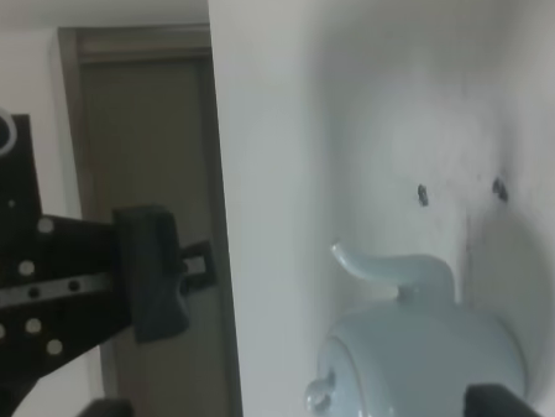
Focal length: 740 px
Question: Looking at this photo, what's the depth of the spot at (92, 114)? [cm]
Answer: roughly 127.5 cm

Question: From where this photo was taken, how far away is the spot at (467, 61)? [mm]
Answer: roughly 335 mm

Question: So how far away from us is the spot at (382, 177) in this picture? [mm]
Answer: roughly 426 mm

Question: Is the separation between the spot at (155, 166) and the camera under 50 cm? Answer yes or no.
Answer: no

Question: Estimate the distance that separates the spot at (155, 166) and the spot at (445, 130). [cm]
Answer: roughly 101.5 cm

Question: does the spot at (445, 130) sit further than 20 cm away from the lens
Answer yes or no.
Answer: yes

